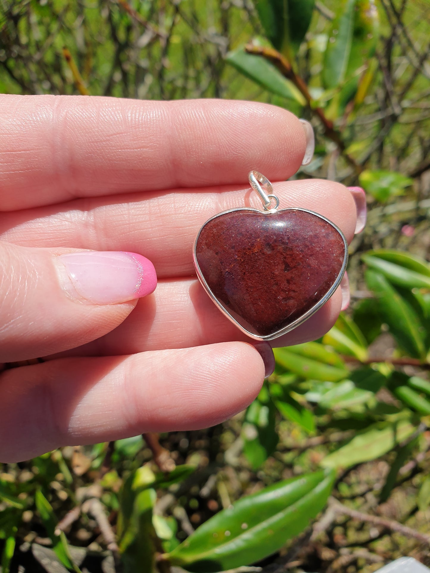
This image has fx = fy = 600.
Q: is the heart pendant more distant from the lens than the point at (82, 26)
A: No
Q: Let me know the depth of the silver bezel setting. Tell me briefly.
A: The camera is separated from the silver bezel setting by 10.4 centimeters.
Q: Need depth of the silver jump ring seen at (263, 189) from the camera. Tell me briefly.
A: The range from the camera to the silver jump ring seen at (263, 189) is 11.0 centimeters.
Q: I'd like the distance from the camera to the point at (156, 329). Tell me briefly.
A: The distance from the camera to the point at (156, 329) is 11.2 centimeters.
